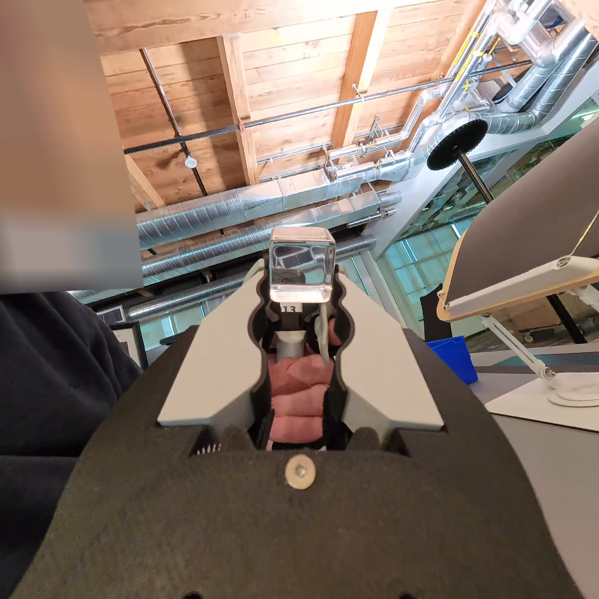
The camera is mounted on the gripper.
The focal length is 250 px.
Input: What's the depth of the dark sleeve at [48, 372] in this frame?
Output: roughly 0.8 ft
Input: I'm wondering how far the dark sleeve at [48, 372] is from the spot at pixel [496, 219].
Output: roughly 2.3 ft
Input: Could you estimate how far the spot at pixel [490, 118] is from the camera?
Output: roughly 9.1 ft
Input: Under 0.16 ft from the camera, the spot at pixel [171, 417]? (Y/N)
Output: N
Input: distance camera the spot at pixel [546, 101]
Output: roughly 9.0 ft
